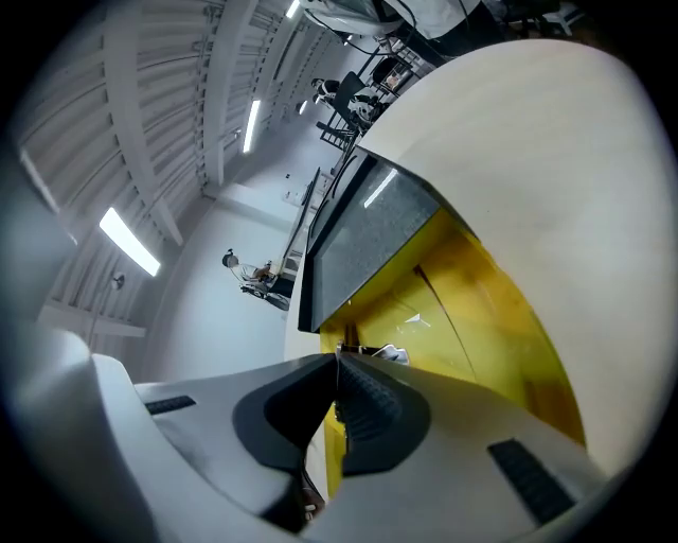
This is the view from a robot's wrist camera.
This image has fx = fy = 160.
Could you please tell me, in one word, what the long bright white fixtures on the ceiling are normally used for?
Lighting
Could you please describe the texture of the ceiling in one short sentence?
The ceiling has ridged panels with beams running across it.
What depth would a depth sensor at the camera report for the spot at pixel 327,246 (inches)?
About 9.6 inches
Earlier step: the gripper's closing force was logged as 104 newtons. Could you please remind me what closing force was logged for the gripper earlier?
104 newtons
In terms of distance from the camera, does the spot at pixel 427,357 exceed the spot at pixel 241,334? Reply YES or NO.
NO
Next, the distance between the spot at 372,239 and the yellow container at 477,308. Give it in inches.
About 4.0 inches
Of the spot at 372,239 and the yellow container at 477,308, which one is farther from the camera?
The spot at 372,239
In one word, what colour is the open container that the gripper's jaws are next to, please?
Yellow
